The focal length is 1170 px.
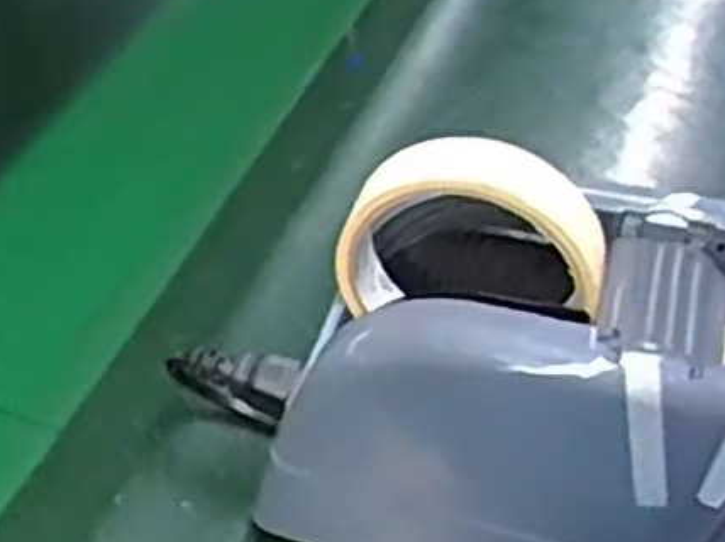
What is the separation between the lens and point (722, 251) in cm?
43.4

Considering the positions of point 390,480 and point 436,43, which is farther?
point 436,43

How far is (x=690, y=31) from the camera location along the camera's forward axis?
2.566 ft

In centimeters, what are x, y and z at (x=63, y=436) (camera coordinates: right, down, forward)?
(-13.1, 7.2, 50.4)

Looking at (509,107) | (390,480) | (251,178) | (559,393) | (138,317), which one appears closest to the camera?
(559,393)

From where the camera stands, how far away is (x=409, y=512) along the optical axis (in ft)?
1.418

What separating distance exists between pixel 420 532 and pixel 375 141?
293 mm

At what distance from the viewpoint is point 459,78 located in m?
0.713

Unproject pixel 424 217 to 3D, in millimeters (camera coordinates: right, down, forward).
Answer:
(23, -20, 454)

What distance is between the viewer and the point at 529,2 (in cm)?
81.8

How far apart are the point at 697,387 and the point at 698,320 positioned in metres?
0.043

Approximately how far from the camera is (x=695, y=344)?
39.5cm

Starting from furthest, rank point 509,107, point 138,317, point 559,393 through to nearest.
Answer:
point 509,107 > point 138,317 > point 559,393

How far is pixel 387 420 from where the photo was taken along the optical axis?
0.412 meters

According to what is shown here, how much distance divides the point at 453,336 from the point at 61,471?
0.193 m

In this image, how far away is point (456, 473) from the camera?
1.367 feet

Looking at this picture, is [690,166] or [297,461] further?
[690,166]

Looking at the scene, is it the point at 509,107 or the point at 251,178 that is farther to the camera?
the point at 509,107

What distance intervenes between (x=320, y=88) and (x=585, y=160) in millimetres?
158

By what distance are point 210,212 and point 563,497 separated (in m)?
0.273

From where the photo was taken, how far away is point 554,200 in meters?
0.398

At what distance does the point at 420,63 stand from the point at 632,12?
0.540ft

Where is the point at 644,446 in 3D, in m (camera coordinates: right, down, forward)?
(0.090, 0.056, 0.380)
